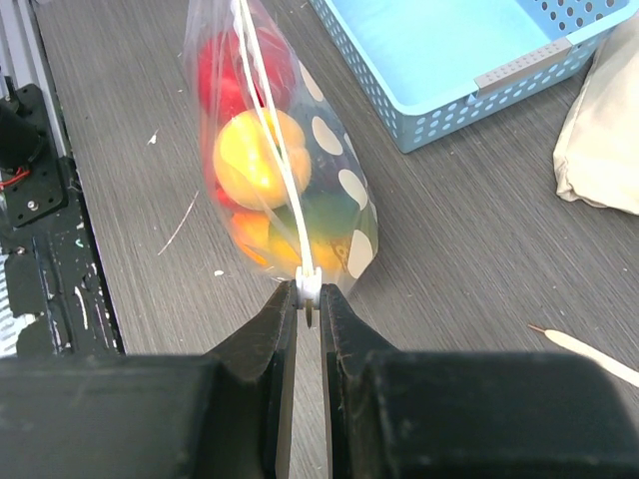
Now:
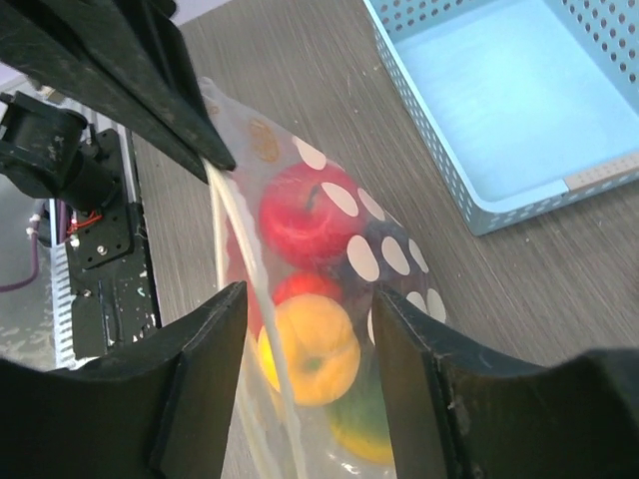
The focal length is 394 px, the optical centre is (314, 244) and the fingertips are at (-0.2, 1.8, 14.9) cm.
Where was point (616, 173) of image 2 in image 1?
[519, 70]
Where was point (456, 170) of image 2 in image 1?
[373, 75]
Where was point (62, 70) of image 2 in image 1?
out of view
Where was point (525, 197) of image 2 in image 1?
[442, 97]
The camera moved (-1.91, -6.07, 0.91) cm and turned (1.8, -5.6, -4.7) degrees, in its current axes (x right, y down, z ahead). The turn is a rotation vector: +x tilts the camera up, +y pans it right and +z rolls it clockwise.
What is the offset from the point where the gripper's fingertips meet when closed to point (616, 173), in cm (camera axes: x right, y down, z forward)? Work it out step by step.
In image 1: (519, 70)
Lens distortion: small
Without the rotation = (519, 70) rotated by (-1.8, 5.6, 4.7) degrees = (582, 94)
Shift in y = 94 - 173 = -79 px
Pixels from centre = 94 - 244 = -150 px
Depth = (focal length * move down - pixels from centre * move ahead) / shift = (394 * (-6.07) - (-150) * 0.91) / (-79) = (-2391.58 - (-136.5)) / (-79) = -2255.08 / (-79) = 28.5 cm
Right of the camera ≈ 22.2 cm
Down from the camera ≈ -5.2 cm
From the fingertips = (right, down, depth) - fingertips = (22.2, -5.2, 28.5) - (-0.2, 1.8, 14.9) = (22.4, -7.0, 13.6) cm
Between the fingers? no
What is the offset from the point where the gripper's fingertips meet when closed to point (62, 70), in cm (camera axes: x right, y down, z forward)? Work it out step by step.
In image 1: out of view, so can't triangulate
Depth by eye ≈ 13.6 cm
Right of the camera = (x - centre x) * depth / focal length = (62 - 314) * 13.6 / 394 = -8.7 cm
Down from the camera = (y - centre y) * depth / focal length = (70 - 244) * 13.6 / 394 = -6.0 cm
From the fingertips = (right, down, depth) - fingertips = (-8.7, -6.0, 13.6) - (-0.2, 1.8, 14.9) = (-8.5, -7.8, -1.3) cm
Between the fingers? no
